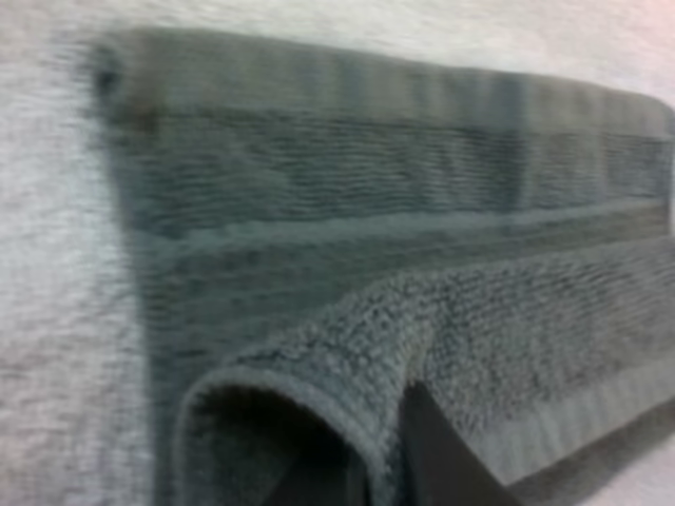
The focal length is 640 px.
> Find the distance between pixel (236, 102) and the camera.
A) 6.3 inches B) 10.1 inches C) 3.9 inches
C
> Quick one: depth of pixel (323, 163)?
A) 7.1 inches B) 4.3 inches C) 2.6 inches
B
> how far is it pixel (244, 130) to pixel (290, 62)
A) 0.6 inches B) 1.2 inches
A
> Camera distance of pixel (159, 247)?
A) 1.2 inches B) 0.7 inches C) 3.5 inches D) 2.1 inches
C
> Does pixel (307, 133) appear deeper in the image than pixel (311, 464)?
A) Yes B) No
A
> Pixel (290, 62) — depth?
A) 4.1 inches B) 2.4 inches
A
